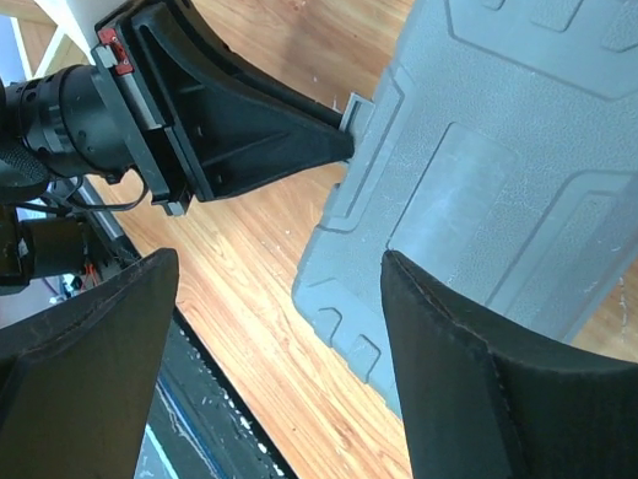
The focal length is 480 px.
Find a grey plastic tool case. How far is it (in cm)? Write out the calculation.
Position in the image: (520, 162)
Edges: (374, 99), (636, 256)
Size in pixels = √((636 − 374)² + (256 − 99)²) = 305 px
Actual size ≈ 12.0 cm
Distance from the camera = focal length × actual size / size in pixels = 480 × 12.0 / 305 = 18.9 cm
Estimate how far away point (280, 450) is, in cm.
34.2
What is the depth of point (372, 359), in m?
0.230
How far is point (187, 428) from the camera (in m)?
0.416
